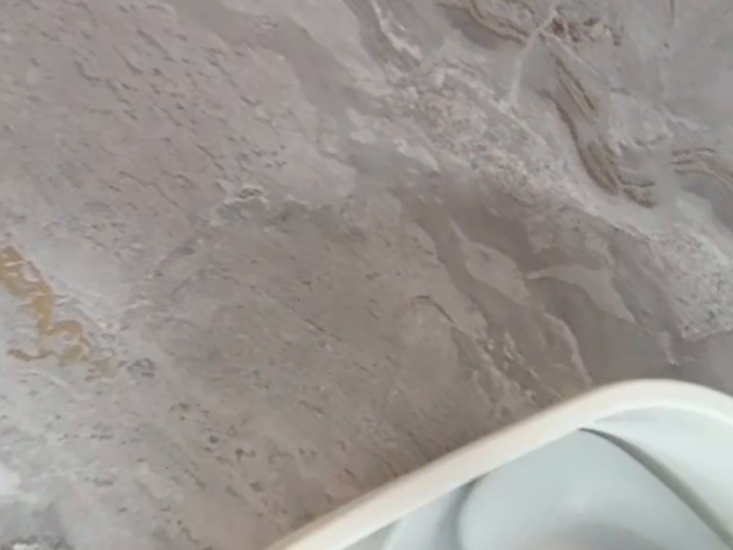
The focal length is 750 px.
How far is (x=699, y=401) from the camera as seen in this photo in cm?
18.2

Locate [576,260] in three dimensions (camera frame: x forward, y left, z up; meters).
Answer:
(0.258, -0.064, 0.004)

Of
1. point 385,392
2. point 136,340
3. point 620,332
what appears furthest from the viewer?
point 620,332

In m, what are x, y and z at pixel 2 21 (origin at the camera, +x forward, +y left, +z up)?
(0.212, 0.111, 0.072)

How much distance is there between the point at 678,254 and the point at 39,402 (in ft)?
0.68

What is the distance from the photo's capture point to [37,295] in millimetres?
201

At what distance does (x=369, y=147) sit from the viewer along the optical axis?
0.794 ft

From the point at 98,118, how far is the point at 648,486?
0.18 meters

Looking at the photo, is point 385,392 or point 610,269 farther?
point 610,269

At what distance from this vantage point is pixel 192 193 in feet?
0.73

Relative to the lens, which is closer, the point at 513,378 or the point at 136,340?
the point at 136,340

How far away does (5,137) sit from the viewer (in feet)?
0.68

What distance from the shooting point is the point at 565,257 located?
257 millimetres

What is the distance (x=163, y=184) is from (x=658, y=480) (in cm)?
15.1

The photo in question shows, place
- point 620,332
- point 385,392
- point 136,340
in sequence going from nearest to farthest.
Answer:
1. point 136,340
2. point 385,392
3. point 620,332

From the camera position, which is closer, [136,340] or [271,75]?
[136,340]

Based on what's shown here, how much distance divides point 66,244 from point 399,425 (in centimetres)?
11.0

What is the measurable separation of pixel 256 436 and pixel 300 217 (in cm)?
6.3

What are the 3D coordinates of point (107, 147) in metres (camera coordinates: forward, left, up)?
(0.215, 0.079, 0.036)

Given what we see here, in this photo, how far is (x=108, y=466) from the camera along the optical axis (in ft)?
0.66

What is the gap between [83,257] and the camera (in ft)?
0.68

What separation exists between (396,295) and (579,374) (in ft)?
0.20

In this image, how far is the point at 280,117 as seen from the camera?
23.4cm
